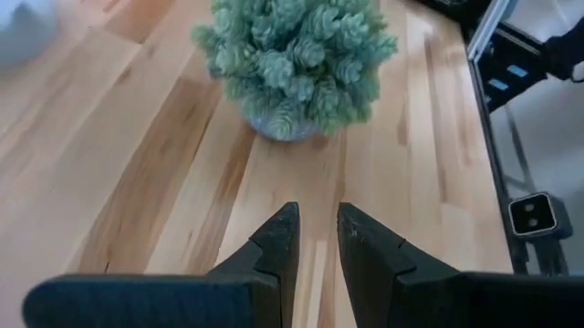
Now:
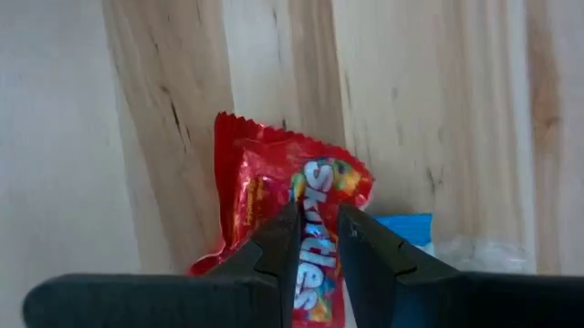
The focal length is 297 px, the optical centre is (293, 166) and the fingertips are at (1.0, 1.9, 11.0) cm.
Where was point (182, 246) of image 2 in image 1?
out of view
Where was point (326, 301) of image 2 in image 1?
out of view
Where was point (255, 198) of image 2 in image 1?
out of view
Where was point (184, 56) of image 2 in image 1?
[133, 237]
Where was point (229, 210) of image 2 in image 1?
out of view
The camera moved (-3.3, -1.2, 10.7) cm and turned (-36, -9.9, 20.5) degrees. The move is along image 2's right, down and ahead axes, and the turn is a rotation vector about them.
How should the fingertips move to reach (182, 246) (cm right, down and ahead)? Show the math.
In image 1: out of view, so can't triangulate
Estimated depth ~ 11.6 cm
Right of the camera = (x - centre x) * depth / focal length = (182 - 293) * 11.6 / 297 = -4.3 cm
Down from the camera = (y - centre y) * depth / focal length = (246 - 166) * 11.6 / 297 = 3.1 cm
From the fingertips = (right, down, depth) - fingertips = (-4.3, 3.1, 11.6) - (1.0, 1.9, 11.0) = (-5.3, 1.2, 0.6) cm
Between the fingers? no
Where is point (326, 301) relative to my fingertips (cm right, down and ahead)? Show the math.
In image 1: out of view, so can't triangulate
Estimated depth ~ 10.7 cm
Right of the camera = (x - centre x) * depth / focal length = (326 - 293) * 10.7 / 297 = 1.2 cm
Down from the camera = (y - centre y) * depth / focal length = (301 - 166) * 10.7 / 297 = 4.9 cm
From the fingertips = (right, down, depth) - fingertips = (1.2, 4.9, 10.7) - (1.0, 1.9, 11.0) = (0.2, 3.0, -0.3) cm
Between the fingers? no
